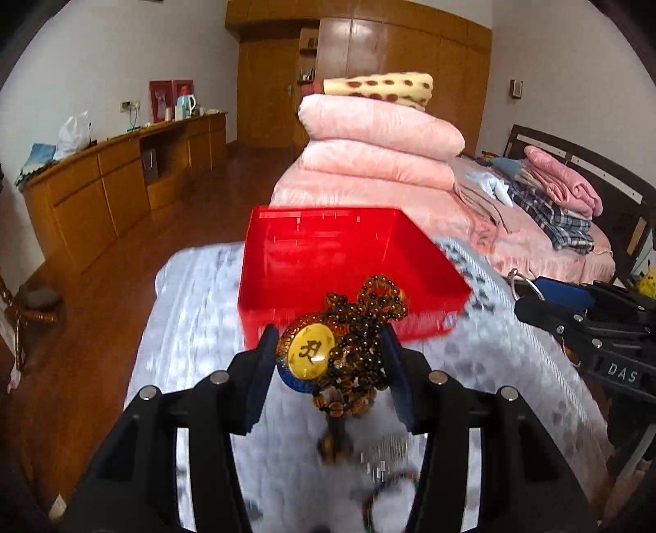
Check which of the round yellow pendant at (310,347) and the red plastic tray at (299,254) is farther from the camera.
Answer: the red plastic tray
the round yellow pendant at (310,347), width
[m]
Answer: 0.018 m
